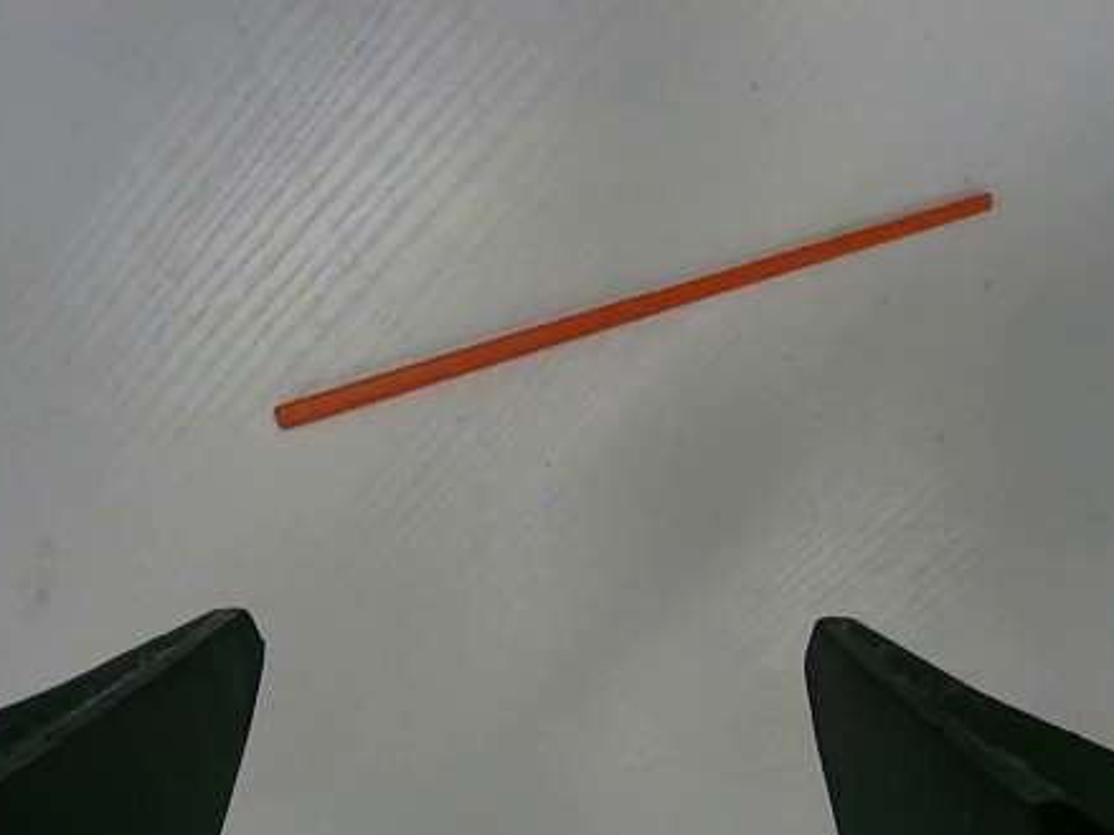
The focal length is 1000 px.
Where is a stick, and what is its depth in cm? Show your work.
Location: (633, 313)
Edge pixels: (275, 420), (989, 196)
Apparent span = √((989 − 275)² + (420 − 196)²) = 748 px
Actual span ≈ 18.6 cm
Distance = focal length × actual span / apparent span = 1000 × 18.6 / 748 = 24.9 cm
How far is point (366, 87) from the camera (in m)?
0.238
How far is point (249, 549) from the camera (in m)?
0.278
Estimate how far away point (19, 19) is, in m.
0.240
